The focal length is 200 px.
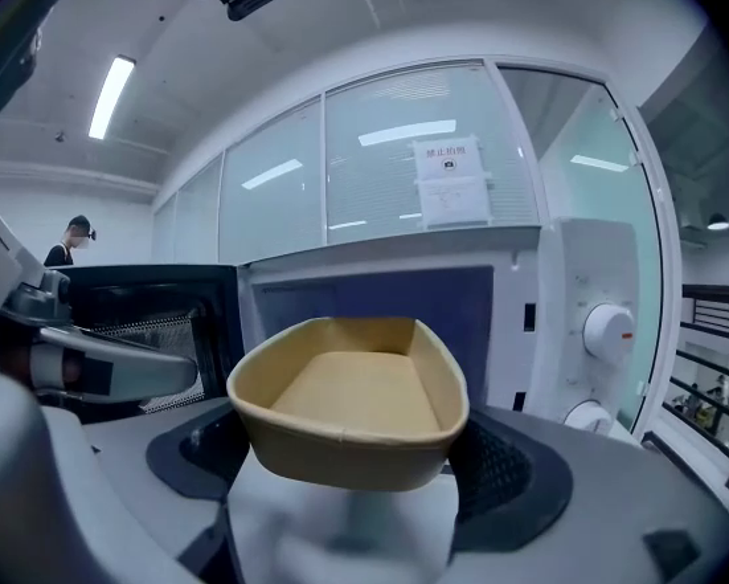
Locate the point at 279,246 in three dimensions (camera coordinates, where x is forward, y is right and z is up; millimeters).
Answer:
(1214, -542, 296)

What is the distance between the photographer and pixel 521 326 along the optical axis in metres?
0.141

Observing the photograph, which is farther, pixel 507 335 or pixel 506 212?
pixel 506 212

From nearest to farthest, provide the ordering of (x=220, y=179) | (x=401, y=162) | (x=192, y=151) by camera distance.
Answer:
(x=401, y=162) → (x=220, y=179) → (x=192, y=151)

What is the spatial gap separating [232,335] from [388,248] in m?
0.223

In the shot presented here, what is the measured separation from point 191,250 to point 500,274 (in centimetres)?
248.6

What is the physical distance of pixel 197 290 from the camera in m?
0.193

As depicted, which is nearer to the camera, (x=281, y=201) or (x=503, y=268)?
(x=503, y=268)

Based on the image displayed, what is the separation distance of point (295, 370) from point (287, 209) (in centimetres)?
127.9

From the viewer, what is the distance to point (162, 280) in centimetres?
15.5

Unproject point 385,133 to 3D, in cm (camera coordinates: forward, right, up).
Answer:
(95.1, 12.9, 87.3)

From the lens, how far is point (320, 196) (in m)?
1.097

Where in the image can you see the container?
[352, 407]

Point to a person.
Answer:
[70, 236]

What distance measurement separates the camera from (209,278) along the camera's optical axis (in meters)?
0.203

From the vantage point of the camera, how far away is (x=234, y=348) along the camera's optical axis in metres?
0.229

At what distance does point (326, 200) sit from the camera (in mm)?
1084

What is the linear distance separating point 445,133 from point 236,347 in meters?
1.221

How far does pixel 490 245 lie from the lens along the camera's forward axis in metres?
0.144
